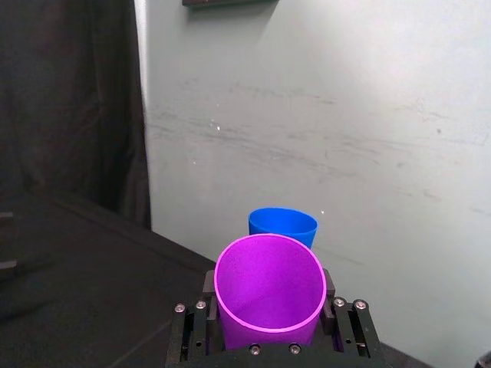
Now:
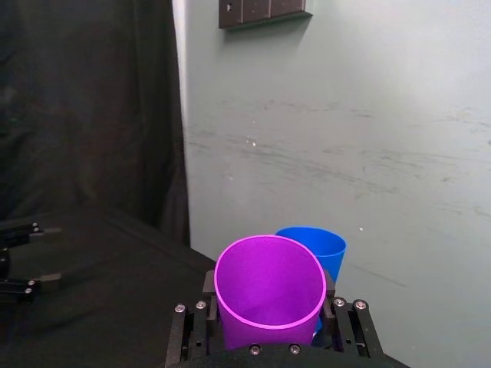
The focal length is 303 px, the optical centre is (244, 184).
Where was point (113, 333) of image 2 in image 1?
[78, 322]
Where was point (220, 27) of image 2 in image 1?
[183, 4]
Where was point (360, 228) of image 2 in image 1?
[322, 211]
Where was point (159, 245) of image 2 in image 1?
[122, 231]
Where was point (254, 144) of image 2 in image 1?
[218, 128]
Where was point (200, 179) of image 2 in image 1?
[162, 163]
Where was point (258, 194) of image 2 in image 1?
[222, 178]
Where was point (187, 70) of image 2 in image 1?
[147, 49]
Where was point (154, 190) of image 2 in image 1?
[112, 174]
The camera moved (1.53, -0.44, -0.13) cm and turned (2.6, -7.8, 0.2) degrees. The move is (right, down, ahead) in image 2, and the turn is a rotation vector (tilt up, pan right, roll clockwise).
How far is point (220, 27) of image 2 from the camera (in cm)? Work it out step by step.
Match in image 1: (183, 4)
Lens distortion: small
Without the rotation = (183, 4) rotated by (-2.6, 7.8, -0.2) degrees = (225, 25)
Disparity in x = 225 - 220 = 5 px, too small to triangulate
Depth by eye ≈ 78.9 cm
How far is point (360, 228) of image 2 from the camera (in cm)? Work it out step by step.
Match in image 1: (322, 211)
Lens distortion: small
Without the rotation = (322, 211) rotated by (-2.6, 7.8, -0.2) degrees = (369, 226)
Disparity in x = 369 - 360 = 9 px, too small to triangulate
Depth by eye ≈ 65.5 cm
